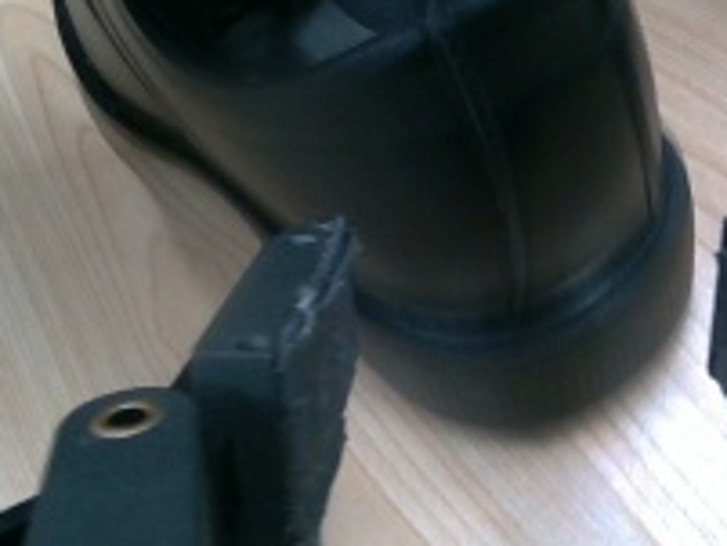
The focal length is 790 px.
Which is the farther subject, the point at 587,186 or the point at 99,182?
the point at 99,182

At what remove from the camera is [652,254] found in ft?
0.503

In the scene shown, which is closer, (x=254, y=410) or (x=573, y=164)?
(x=254, y=410)

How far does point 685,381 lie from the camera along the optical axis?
164mm

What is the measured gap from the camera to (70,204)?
246mm

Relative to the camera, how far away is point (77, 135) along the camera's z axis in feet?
0.859

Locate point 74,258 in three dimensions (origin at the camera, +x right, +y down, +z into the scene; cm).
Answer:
(-8.0, -0.5, 23.4)

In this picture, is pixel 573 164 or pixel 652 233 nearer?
pixel 573 164

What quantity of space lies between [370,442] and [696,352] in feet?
0.245

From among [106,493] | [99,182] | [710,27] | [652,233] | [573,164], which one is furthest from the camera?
[99,182]

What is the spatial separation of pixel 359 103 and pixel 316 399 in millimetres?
58

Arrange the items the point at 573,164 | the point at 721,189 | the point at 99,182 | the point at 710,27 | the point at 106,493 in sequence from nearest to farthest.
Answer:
the point at 106,493
the point at 573,164
the point at 721,189
the point at 710,27
the point at 99,182

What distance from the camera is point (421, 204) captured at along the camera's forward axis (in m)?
0.134

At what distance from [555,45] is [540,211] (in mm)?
30

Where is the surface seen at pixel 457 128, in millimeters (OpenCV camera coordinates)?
(15, -22, 120)

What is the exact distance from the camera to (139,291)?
0.221m

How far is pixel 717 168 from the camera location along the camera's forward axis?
0.188m

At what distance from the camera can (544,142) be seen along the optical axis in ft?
0.413

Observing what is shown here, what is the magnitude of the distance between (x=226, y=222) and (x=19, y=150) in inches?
3.38

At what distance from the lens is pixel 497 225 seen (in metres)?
0.134

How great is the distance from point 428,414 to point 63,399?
94 mm

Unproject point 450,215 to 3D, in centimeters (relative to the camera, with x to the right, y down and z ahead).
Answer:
(1.5, -1.0, 13.4)

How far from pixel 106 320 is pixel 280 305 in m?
0.151
